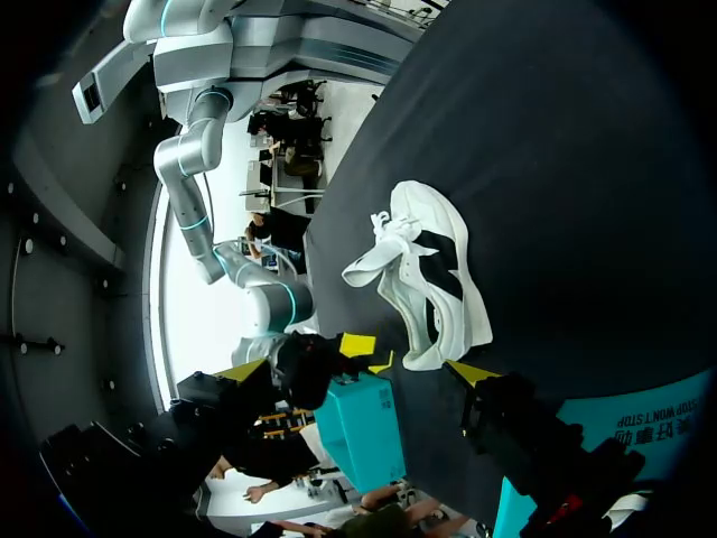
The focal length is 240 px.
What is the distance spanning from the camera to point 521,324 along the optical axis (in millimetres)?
234

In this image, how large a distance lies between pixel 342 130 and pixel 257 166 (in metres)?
1.568

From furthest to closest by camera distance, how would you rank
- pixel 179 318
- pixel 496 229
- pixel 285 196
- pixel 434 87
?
pixel 285 196 > pixel 179 318 > pixel 434 87 > pixel 496 229

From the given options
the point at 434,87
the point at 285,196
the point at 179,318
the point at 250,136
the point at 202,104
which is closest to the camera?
the point at 434,87

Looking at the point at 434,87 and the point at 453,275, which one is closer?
the point at 453,275

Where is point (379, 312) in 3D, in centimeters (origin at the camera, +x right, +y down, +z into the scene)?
(5.4, 8.9, 55.7)

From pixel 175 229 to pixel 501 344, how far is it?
392.4 cm

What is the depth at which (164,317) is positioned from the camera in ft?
7.948

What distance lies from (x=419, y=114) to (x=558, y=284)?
0.362m

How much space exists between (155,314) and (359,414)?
10.261 ft

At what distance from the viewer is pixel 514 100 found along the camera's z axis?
0.187 meters

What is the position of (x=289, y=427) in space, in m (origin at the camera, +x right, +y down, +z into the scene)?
(-0.791, 1.806, 2.299)

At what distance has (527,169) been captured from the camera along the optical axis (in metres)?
0.205

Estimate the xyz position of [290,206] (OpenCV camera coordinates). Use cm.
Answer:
(-99.6, -102.7, 338.8)

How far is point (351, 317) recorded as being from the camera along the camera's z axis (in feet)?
2.348

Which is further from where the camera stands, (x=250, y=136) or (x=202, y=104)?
(x=250, y=136)

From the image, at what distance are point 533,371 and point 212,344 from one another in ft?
10.929

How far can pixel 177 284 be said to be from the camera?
8.603 ft

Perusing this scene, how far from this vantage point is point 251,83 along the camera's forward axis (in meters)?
0.495

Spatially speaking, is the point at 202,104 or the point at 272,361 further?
the point at 202,104

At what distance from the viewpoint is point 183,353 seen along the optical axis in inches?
95.59

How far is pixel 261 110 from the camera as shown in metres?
2.510

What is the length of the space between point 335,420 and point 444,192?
2.724 feet
